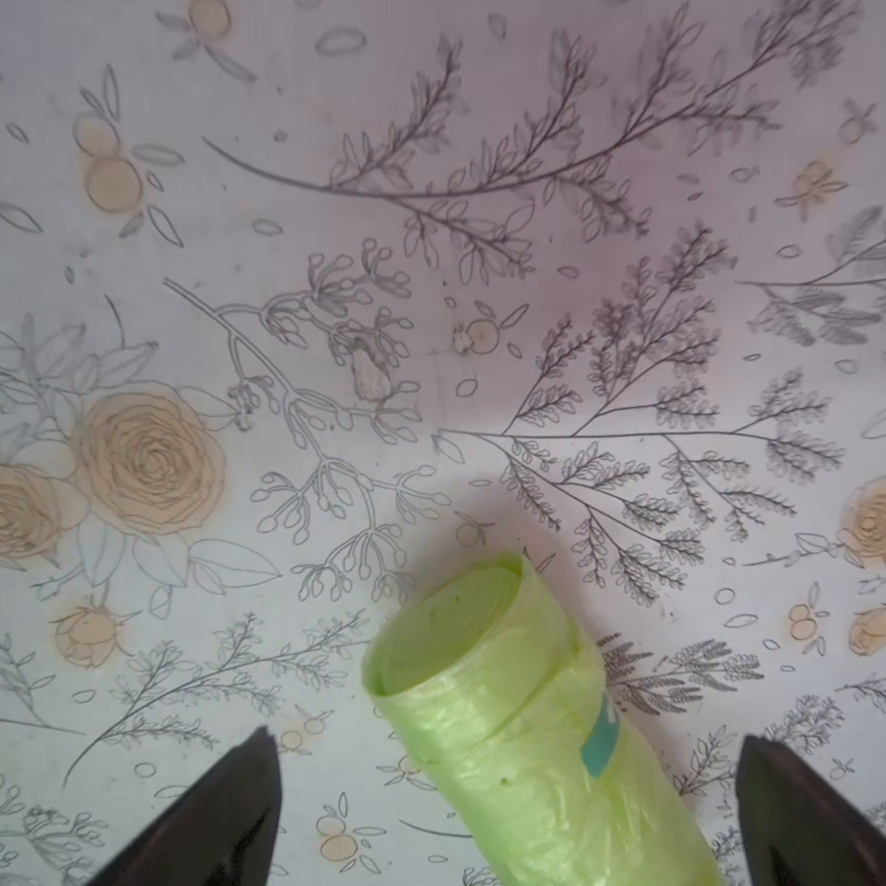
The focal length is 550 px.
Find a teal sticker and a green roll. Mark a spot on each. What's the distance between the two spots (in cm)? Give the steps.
Teal sticker: pixel (596, 751), depth ≈ 16.2 cm
Green roll: pixel (483, 673), depth ≈ 14.1 cm
Offset in the image plane ≈ 4.4 cm
Depth offset = 16.2 - 14.1 = 2.1 cm
Distance = √(offset in the image plane² + depth offset²) = √(4.4² + 2.1²) = 4.9 cm
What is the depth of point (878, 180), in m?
0.150
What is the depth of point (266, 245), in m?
0.139
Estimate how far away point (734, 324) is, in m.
0.157
